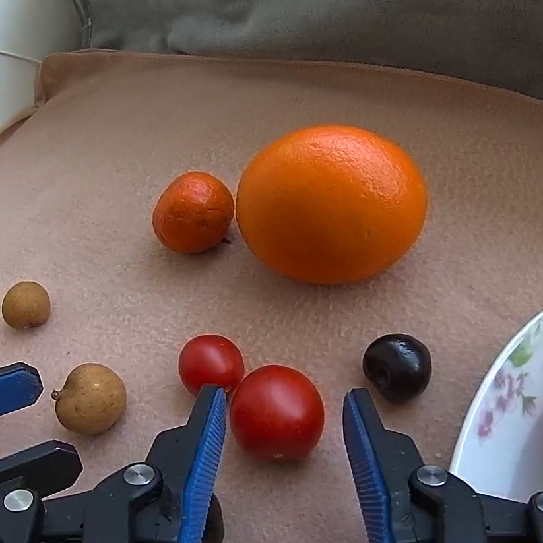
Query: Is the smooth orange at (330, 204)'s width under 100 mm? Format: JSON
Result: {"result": true}
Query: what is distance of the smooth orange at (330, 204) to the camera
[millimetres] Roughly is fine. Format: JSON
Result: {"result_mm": 138}
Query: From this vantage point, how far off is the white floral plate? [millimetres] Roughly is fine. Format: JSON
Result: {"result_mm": 108}
